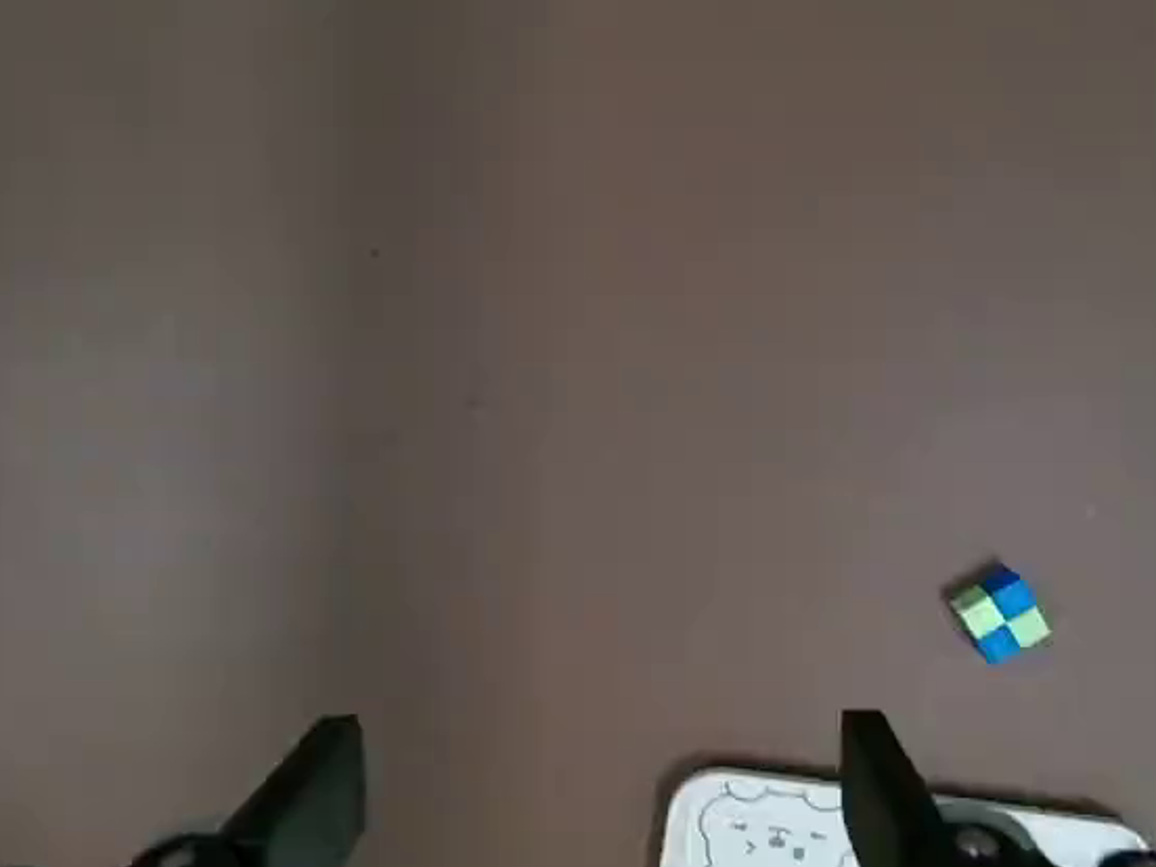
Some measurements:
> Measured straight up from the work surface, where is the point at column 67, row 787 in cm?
0.0
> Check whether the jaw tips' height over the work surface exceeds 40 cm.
No.
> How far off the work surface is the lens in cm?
46.9
